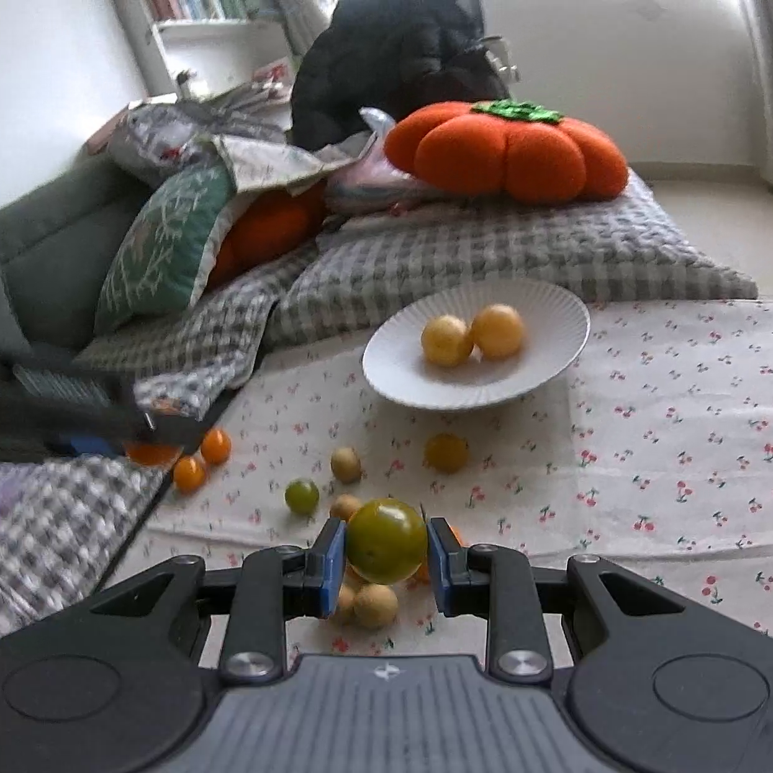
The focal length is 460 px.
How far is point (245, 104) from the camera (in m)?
1.214
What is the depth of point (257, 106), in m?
1.213
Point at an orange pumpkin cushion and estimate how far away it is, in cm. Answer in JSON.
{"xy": [507, 153], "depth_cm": 50.0}
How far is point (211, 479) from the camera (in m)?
0.441
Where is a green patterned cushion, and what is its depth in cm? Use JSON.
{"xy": [172, 243], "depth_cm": 60.3}
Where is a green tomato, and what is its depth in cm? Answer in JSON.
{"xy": [387, 541], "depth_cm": 12.9}
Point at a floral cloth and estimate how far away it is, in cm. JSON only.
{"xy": [700, 447], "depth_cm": 28.5}
